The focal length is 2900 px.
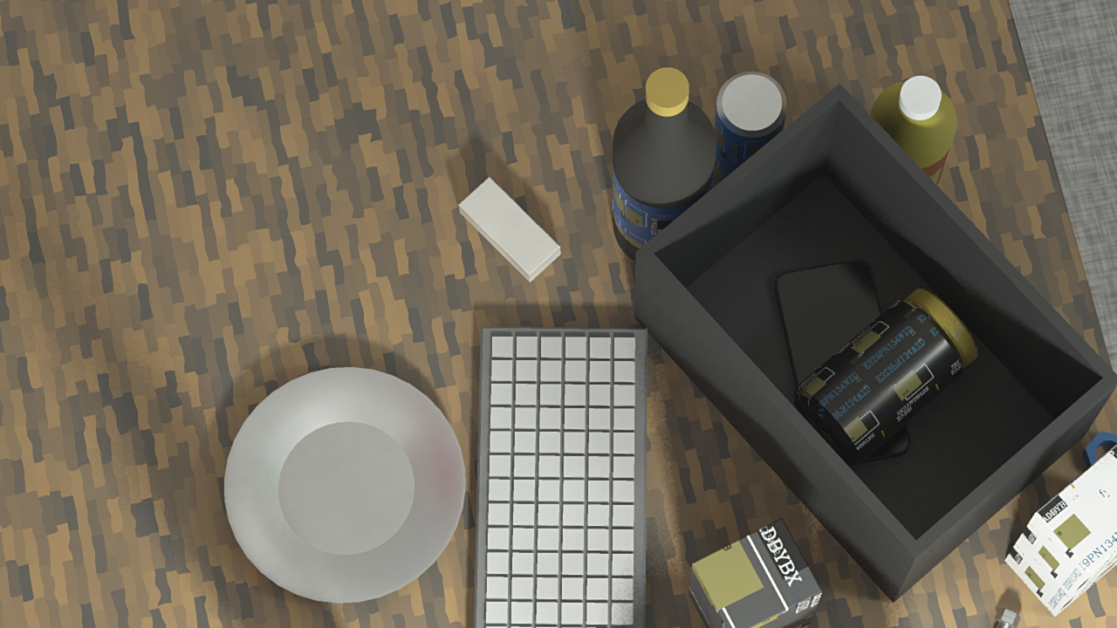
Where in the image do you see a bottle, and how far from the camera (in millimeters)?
[660,160], 2079 millimeters

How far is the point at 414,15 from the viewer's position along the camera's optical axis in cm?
234.8

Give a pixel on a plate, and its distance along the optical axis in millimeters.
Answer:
(345, 485), 2234 millimeters

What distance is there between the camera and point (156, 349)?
7.455 ft

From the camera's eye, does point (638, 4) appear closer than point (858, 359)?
No

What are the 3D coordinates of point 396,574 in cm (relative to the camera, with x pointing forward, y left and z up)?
(220.3, 12.3, -19.8)

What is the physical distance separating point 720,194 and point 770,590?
291 millimetres

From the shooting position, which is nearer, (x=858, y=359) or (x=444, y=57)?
(x=858, y=359)

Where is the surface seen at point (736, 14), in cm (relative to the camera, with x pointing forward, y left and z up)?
(234.3, -14.4, 24.2)

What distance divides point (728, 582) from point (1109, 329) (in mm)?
991

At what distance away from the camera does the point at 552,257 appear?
89.64 inches

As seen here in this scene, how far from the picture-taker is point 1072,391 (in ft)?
7.069

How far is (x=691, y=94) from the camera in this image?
7.625ft

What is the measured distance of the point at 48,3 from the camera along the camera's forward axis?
235.7 cm

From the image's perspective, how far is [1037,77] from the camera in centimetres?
303.1

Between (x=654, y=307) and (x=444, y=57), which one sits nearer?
(x=654, y=307)

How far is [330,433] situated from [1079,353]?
1.900ft

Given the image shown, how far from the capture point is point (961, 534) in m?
2.150
